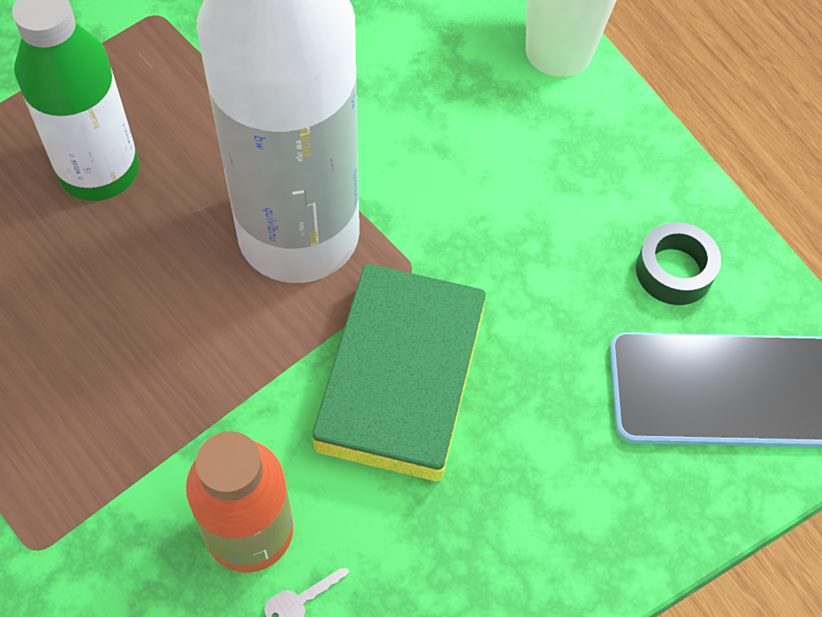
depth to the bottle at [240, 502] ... 21.4 inches
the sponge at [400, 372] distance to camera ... 25.4 inches
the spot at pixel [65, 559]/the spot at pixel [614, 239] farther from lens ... the spot at pixel [614, 239]
